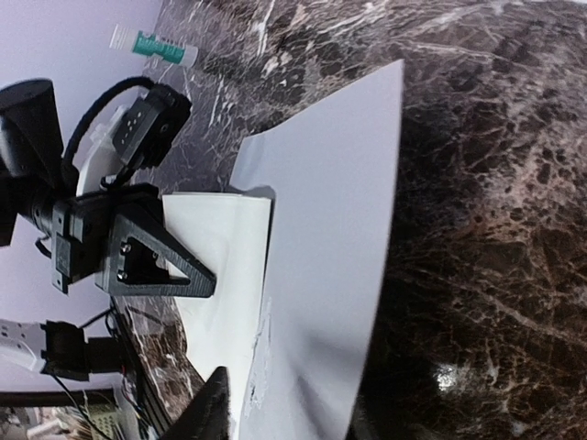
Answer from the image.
1. Straight-line distance, point (436, 190) to point (195, 408) in cm?
I'd say 9.4cm.
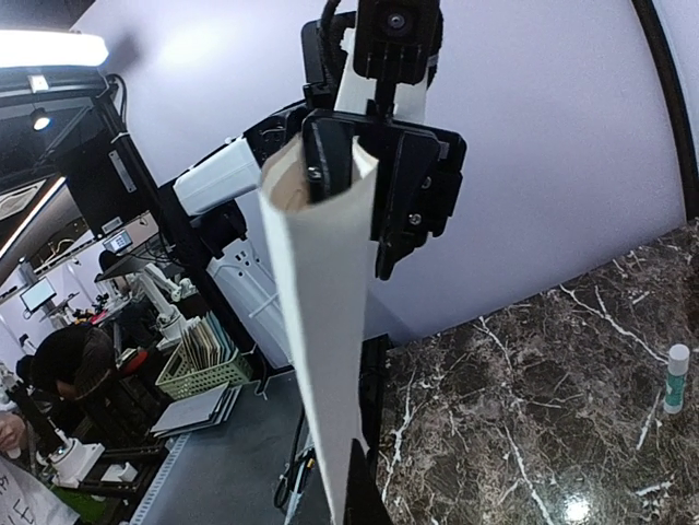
2. Straight-line distance, point (405, 364) to point (568, 162) in cm?
I'd say 46.2cm.
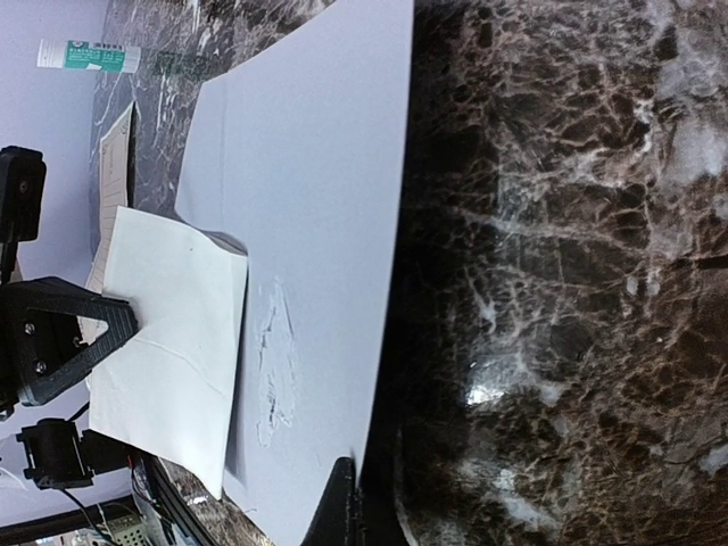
3. Straight-line distance, point (370, 436) to point (77, 44) in cm?
I'd say 33.7cm.
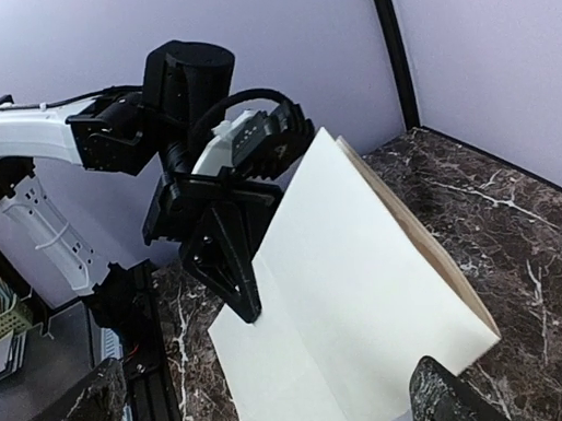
4. Straight-line distance, point (89, 236) to point (144, 83) in cm?
I'd say 53.8cm.
